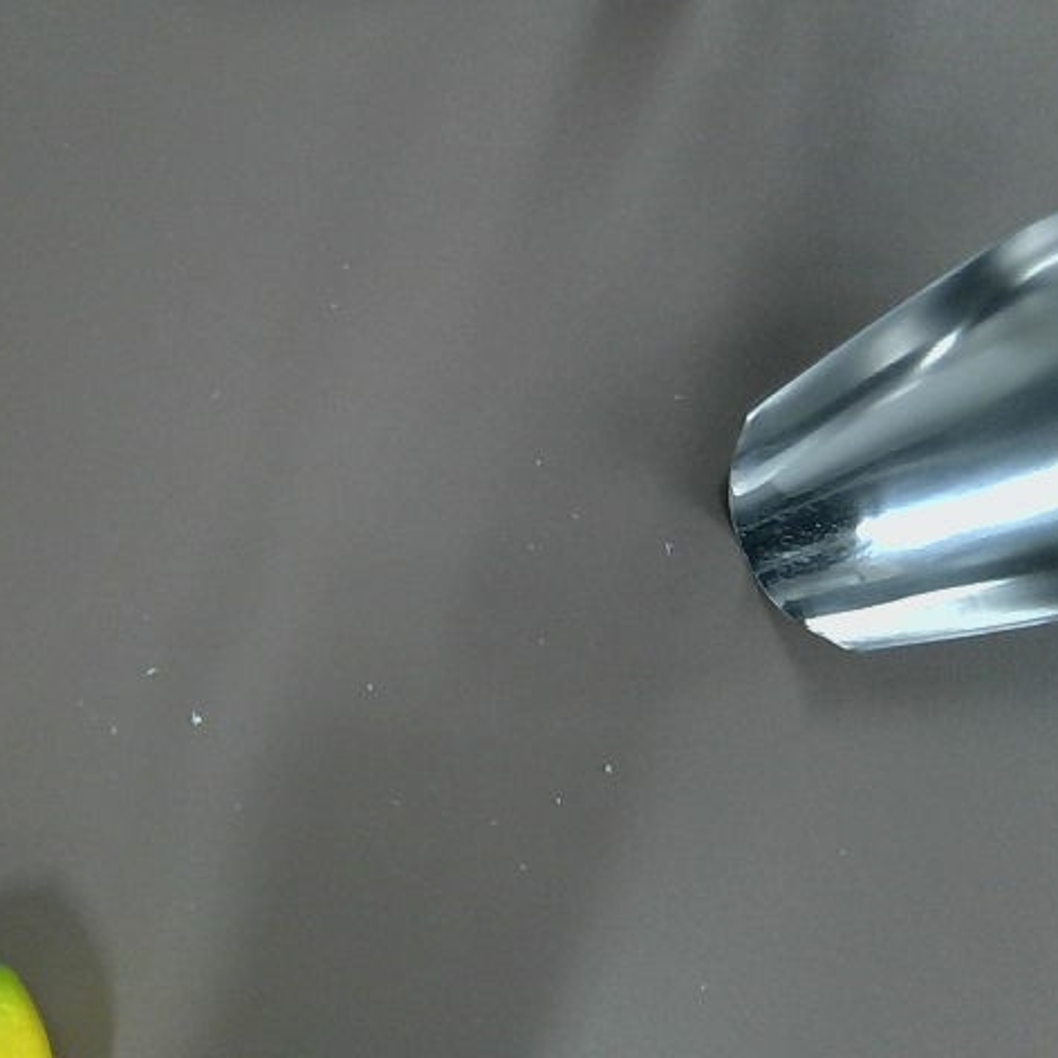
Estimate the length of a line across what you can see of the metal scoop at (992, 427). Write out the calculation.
Real size ≈ 9.4 cm
Opposite edges: (965, 265), (1025, 623)
Apparent size = √((1025 - 965)² + (623 - 265)²) = 363 px
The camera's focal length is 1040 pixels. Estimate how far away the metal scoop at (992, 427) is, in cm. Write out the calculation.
Depth = focal length · real size / apparent size = 1040 · 9.4 / 363 = 26.9 cm
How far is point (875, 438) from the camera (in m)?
0.273
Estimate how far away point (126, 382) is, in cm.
31.4
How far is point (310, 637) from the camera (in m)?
0.299
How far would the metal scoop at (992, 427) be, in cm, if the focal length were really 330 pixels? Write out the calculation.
Depth = focal length · real size / apparent size = 330 · 9.4 / 363 = 8.5 cm
